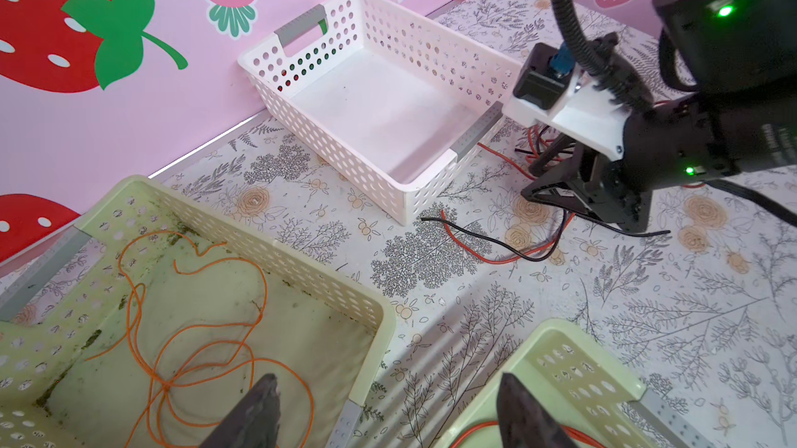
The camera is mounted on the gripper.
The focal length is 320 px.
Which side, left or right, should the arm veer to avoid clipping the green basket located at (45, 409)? right
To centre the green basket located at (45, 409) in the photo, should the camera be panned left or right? left
